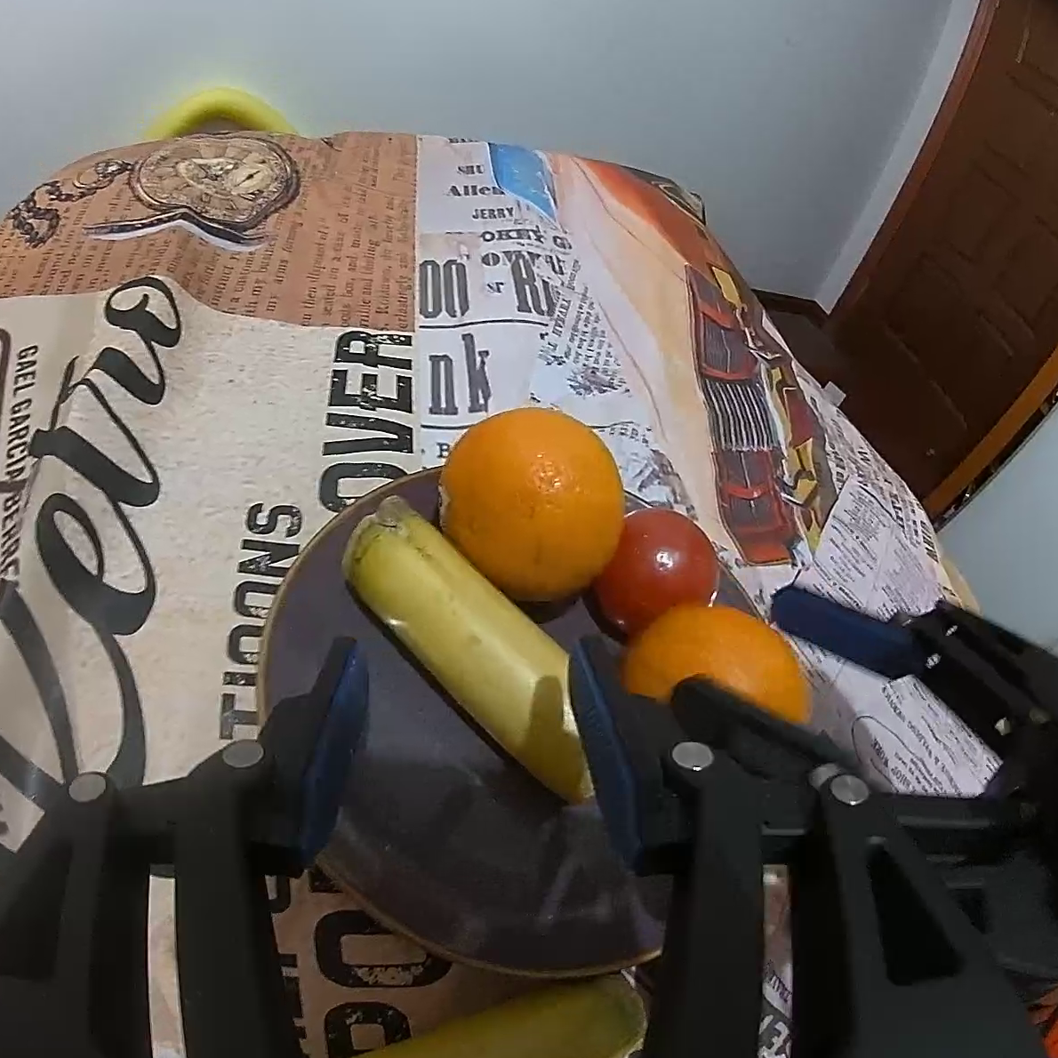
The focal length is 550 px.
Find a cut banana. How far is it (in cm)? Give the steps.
Position in the image: (488, 654)
Opposite edges: (445, 688), (521, 611)
Size in the image = √((521 − 445)² + (688 − 611)²) = 108 px
True size ≈ 3.3 cm
Distance from the camera = focal length × true size ÷ size in the image = 550 × 3.3 ÷ 108 = 16.8 cm
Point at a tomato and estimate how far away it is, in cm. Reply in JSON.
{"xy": [661, 566], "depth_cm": 18.3}
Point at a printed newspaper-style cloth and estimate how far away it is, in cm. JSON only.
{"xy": [34, 542], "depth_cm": 15.1}
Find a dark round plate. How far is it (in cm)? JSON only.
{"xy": [453, 847], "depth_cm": 13.9}
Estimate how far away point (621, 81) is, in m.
0.94
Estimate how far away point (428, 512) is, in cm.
20.3
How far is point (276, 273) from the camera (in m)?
0.29
